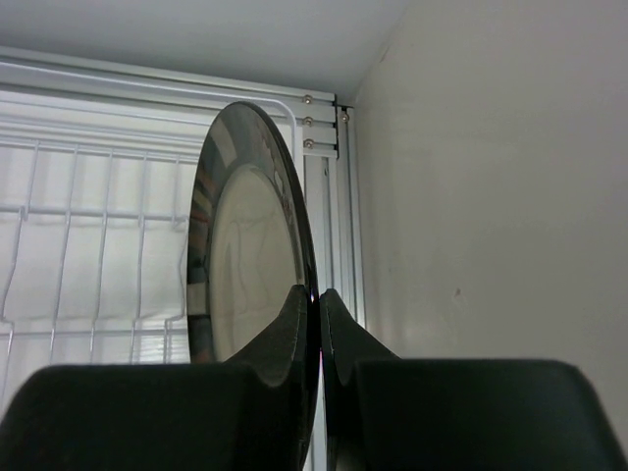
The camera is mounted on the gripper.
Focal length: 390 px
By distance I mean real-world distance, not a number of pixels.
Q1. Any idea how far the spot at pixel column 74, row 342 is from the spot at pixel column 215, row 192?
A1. About 20.9 cm

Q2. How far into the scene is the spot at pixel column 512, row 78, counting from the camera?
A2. About 25.6 cm

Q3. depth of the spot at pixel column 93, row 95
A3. About 38.7 cm

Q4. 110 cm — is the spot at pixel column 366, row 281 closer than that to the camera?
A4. Yep

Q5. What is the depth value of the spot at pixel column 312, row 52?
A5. About 43.1 cm

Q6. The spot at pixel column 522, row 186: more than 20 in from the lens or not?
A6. Nope

